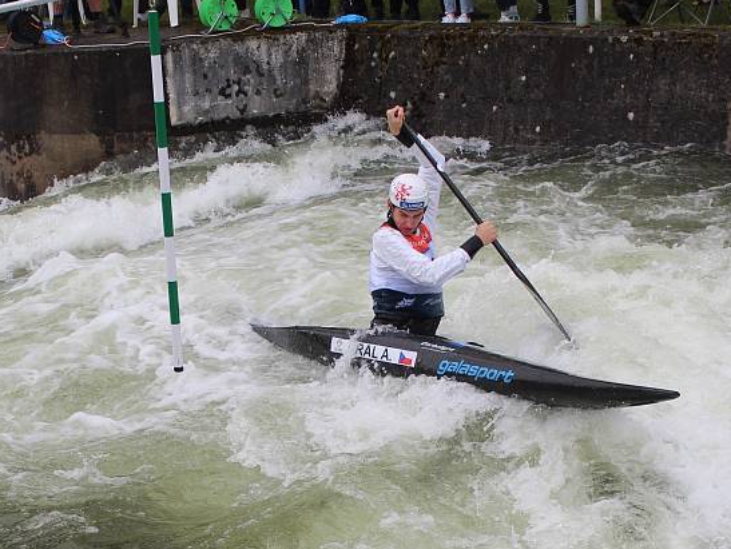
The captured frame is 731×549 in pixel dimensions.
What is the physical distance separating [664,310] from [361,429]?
90.3 inches

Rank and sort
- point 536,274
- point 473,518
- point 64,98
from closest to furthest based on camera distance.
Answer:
point 473,518 < point 536,274 < point 64,98

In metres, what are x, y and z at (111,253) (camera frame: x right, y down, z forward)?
(-2.04, -0.17, 10.77)

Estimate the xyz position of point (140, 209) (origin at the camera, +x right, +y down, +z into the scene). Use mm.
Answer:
(-1913, -558, 11407)

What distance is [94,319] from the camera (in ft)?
30.1

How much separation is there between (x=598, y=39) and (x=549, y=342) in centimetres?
395

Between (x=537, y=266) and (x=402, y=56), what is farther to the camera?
(x=402, y=56)

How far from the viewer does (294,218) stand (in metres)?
11.1

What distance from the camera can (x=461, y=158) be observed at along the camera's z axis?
39.4 ft

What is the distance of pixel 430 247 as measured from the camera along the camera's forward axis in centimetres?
781

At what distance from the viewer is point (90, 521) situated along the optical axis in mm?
6405

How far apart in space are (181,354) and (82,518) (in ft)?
5.48

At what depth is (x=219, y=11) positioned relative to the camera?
12.4m

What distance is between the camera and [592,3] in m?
13.4

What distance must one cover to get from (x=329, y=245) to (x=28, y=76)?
3.27 meters

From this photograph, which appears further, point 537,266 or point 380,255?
point 537,266

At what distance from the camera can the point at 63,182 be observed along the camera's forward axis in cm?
1187

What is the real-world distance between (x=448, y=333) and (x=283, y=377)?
1.18 meters

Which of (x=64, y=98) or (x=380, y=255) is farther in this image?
(x=64, y=98)

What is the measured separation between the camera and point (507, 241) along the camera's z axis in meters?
9.91

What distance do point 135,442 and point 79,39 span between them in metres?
6.08

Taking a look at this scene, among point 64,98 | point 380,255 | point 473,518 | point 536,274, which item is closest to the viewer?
point 473,518

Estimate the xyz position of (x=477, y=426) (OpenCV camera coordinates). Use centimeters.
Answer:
(61, 82, 720)
